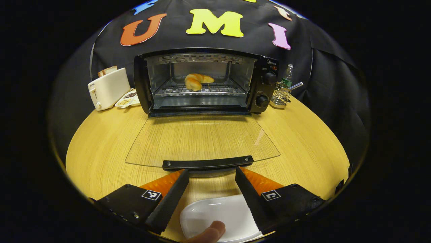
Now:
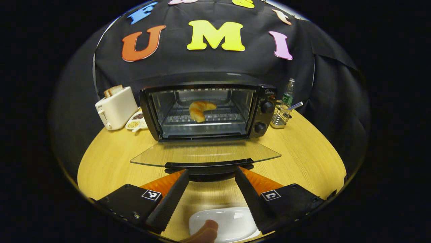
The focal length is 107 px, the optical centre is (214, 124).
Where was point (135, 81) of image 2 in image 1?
[130, 63]
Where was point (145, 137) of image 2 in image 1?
[135, 113]
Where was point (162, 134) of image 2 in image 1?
[153, 106]
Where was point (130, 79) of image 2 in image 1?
[126, 62]
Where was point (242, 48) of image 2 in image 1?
[241, 35]
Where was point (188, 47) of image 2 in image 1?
[187, 31]
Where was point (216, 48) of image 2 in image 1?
[215, 33]
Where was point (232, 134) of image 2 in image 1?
[231, 106]
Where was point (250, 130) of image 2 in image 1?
[251, 103]
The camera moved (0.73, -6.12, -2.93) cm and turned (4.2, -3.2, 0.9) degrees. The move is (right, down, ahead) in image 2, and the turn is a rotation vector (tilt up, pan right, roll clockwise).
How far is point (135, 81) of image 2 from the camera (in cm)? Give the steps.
In image 1: (130, 63)
Lens distortion: too large to triangulate
Estimated depth ≈ 46.4 cm
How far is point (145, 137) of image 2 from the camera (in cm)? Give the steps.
In image 1: (135, 113)
Lens distortion: too large to triangulate
Estimated depth ≈ 31.6 cm
